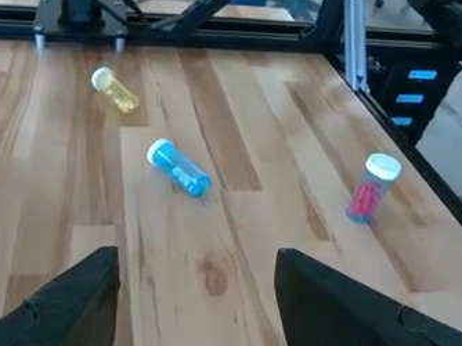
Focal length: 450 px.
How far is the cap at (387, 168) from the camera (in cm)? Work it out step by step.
True size ≈ 2.6 cm
Edge pixels: (369, 159), (398, 174)
Apparent size = √((398 - 369)² + (174 - 159)²) = 33 px
Distance = focal length × true size / apparent size = 450 × 2.6 / 33 = 35.5 cm
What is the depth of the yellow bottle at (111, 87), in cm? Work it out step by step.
True size ≈ 6.5 cm
Edge pixels: (95, 71), (133, 110)
Apparent size = √((133 - 95)² + (110 - 71)²) = 54 px
Distance = focal length × true size / apparent size = 450 × 6.5 / 54 = 54.2 cm
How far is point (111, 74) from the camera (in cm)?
52.2
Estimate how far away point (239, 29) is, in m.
0.68
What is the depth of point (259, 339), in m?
0.31
